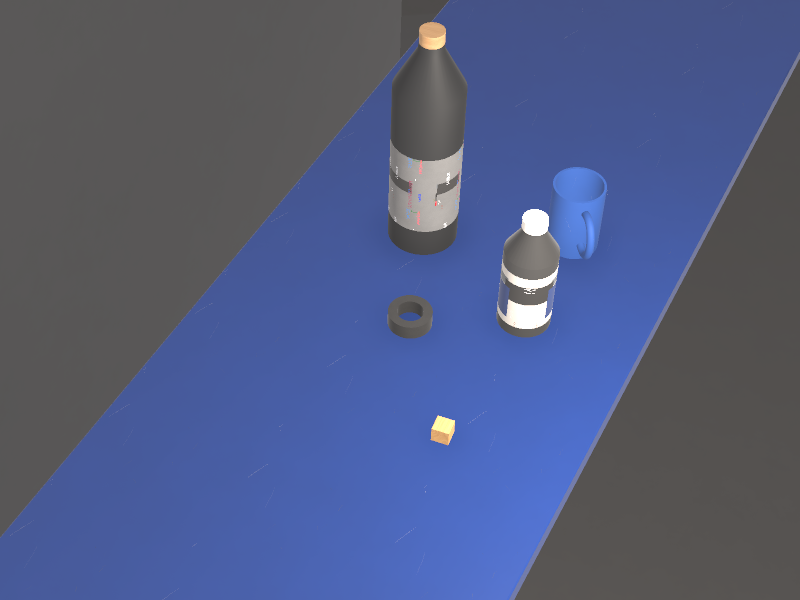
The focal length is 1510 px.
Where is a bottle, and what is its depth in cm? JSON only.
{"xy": [426, 146], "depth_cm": 176.0}
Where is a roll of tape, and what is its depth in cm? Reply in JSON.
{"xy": [412, 307], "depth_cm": 181.3}
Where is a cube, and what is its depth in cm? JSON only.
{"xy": [442, 430], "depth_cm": 166.9}
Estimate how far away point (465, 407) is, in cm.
171.9
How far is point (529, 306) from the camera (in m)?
1.757
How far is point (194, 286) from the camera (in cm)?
250.7
